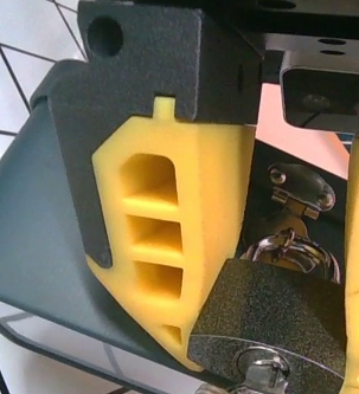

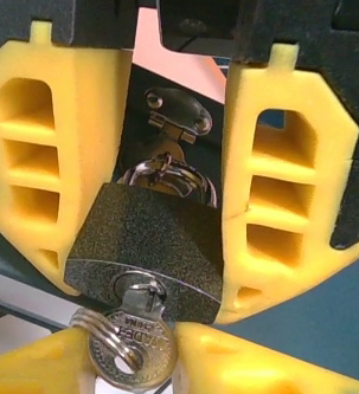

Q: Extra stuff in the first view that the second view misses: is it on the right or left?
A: Left
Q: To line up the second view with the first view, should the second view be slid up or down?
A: Down
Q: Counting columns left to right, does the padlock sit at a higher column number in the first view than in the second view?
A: Yes
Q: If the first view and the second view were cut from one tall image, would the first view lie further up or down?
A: Up
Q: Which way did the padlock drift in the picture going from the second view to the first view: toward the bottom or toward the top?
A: Toward the bottom
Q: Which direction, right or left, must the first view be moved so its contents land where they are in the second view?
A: Left
